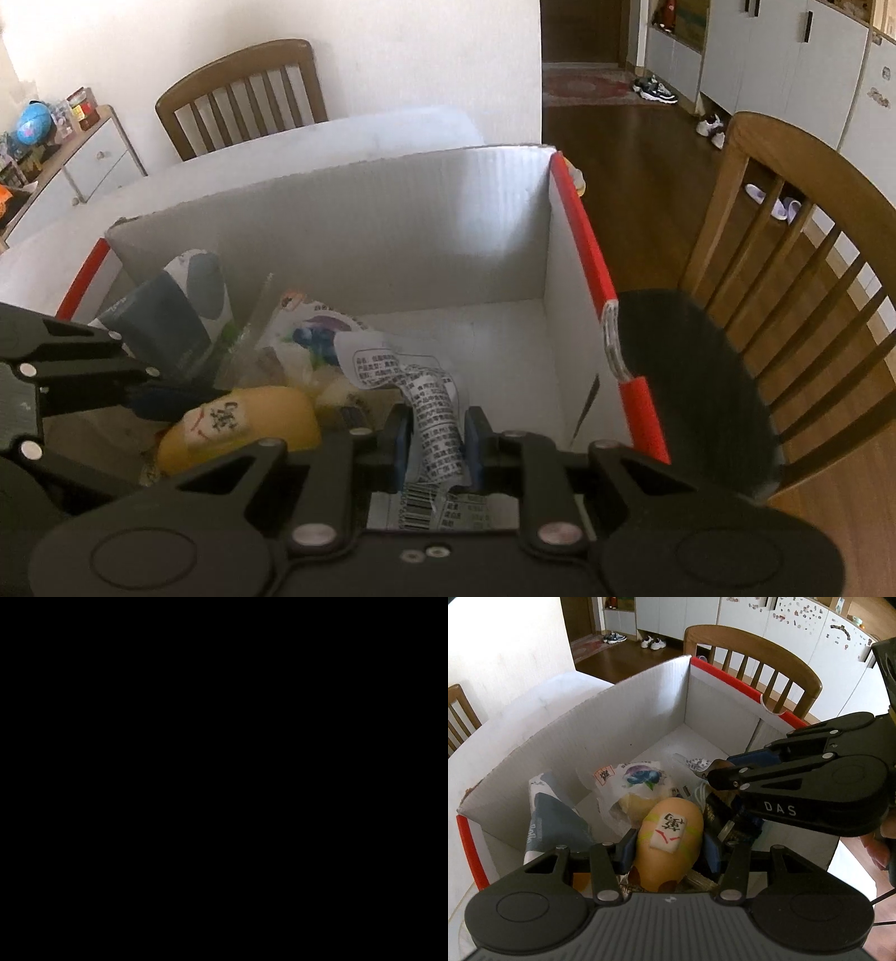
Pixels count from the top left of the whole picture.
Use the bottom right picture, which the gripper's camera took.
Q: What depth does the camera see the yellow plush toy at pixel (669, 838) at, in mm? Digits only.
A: 123
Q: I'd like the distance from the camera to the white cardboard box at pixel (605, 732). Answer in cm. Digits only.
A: 18.5
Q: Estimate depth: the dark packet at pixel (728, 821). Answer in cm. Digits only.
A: 16.8
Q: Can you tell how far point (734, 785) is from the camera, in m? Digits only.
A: 0.152
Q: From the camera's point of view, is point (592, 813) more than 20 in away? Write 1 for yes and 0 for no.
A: 0
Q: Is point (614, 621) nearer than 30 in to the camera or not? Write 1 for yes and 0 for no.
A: 0
